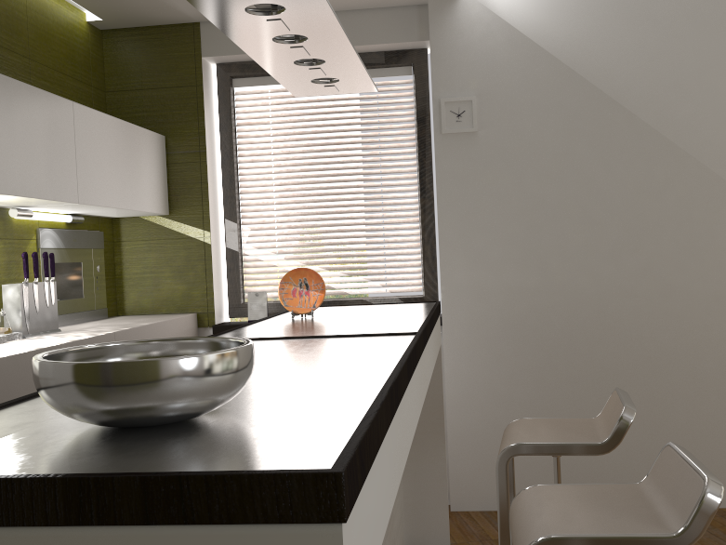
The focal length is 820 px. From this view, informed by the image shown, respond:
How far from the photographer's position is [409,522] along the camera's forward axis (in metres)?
3.79

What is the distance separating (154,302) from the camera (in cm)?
459

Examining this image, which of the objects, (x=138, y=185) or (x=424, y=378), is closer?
(x=424, y=378)

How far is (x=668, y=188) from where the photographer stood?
4.12 metres

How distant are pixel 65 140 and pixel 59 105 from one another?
14 centimetres

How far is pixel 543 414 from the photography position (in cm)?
423

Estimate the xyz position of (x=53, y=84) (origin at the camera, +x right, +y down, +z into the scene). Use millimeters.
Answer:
(-1497, -911, 4022)

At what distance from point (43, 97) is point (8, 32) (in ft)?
2.04

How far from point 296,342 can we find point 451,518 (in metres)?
2.31

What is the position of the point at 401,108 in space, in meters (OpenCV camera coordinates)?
(0.21, -0.91, 4.58)

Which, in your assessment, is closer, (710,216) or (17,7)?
(17,7)

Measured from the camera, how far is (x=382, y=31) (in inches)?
173

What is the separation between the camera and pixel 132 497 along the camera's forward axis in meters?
0.88

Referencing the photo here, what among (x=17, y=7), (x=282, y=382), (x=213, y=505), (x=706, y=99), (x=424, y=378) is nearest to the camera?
(x=213, y=505)

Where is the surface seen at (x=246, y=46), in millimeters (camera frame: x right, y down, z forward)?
(-342, -664, 2437)

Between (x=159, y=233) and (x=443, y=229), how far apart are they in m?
1.57

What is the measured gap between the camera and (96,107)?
4.47 metres

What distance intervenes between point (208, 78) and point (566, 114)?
197cm

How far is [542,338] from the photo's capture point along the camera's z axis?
4219 millimetres

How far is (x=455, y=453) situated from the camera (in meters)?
4.29

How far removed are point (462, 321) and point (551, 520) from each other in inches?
96.2

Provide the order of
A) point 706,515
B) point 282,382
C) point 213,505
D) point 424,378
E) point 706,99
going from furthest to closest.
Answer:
point 706,99 > point 424,378 > point 706,515 > point 282,382 > point 213,505

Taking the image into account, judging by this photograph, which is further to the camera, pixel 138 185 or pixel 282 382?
pixel 138 185
